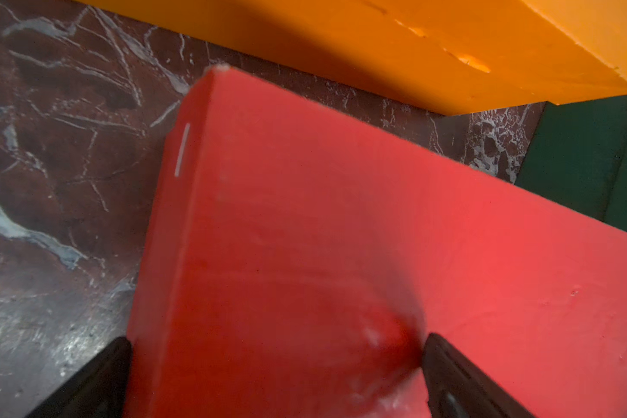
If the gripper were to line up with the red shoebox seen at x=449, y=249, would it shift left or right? right
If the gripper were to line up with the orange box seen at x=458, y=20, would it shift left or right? right
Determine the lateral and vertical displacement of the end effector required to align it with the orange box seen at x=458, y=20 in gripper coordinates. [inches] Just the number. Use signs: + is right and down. 3, -4
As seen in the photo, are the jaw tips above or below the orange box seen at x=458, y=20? below
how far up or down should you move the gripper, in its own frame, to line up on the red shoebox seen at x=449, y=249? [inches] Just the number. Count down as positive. -1
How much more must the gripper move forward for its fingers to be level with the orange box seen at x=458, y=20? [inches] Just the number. 3
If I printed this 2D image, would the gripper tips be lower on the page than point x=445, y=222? yes
